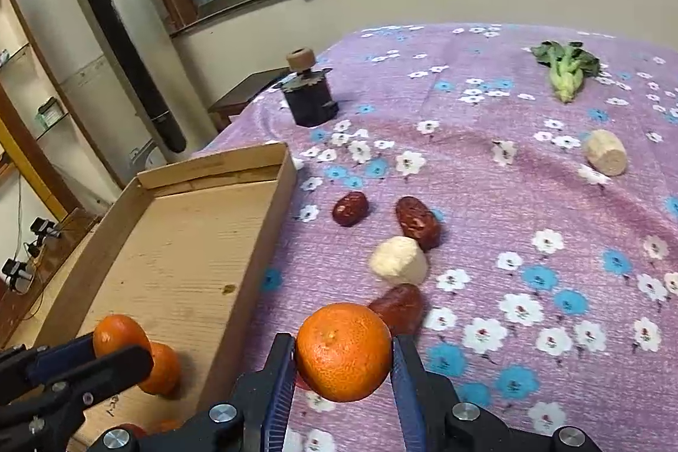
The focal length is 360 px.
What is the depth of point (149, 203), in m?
0.390
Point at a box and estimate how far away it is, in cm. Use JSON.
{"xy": [178, 257], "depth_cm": 30.7}
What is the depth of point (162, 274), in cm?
29.8
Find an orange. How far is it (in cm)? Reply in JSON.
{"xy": [342, 343], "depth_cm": 11.0}
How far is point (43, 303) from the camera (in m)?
1.267
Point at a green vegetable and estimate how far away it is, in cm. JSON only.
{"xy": [572, 60], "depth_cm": 34.3}
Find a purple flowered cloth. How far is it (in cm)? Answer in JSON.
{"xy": [631, 308], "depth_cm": 16.5}
